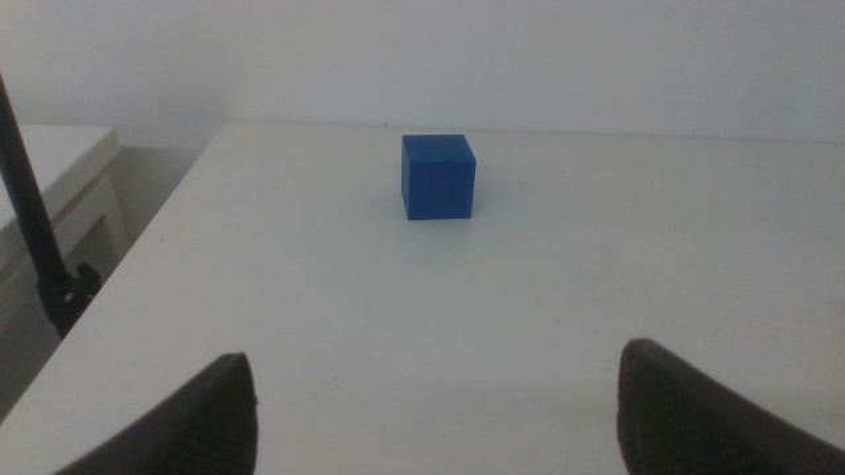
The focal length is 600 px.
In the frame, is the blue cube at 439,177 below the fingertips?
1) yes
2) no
2)
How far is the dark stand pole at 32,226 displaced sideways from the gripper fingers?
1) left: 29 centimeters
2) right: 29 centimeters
1)
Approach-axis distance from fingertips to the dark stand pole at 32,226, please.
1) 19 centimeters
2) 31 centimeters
2)
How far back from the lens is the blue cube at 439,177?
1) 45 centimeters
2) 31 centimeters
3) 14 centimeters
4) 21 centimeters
1)
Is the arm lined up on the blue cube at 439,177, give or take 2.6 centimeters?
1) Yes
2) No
2)
